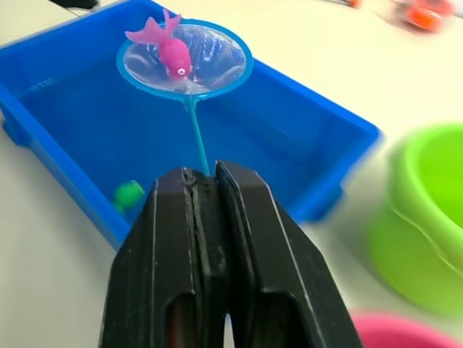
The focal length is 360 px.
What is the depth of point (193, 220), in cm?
6.7
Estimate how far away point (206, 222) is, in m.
0.068
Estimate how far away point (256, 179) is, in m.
0.076
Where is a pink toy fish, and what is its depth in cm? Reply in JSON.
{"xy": [175, 55], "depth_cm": 21.4}
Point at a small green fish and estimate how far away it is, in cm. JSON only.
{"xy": [130, 192], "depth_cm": 28.8}
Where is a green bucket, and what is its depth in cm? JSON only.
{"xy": [425, 229], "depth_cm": 20.4}
